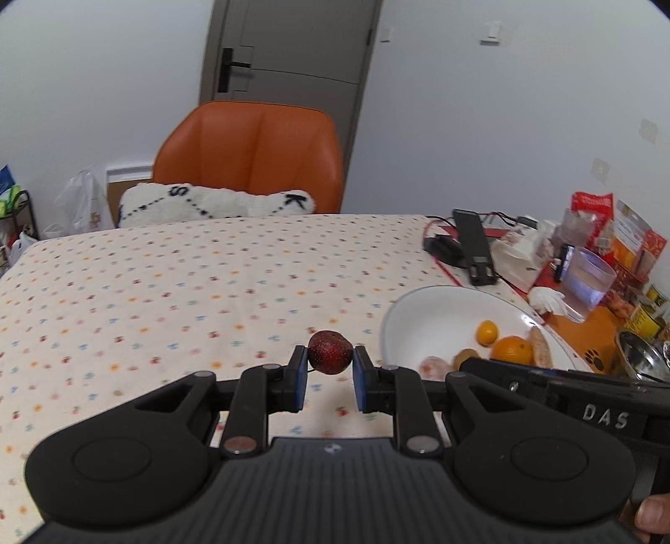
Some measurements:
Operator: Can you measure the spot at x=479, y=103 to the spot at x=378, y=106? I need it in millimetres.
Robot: My estimate is 668 mm.
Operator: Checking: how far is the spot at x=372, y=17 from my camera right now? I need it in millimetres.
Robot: Maybe 1260 mm.
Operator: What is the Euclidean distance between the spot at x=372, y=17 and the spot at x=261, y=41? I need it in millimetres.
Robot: Just about 645 mm.
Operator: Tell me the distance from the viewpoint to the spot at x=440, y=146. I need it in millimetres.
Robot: Approximately 1117 mm.
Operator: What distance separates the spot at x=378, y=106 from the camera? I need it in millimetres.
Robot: Approximately 1436 mm.
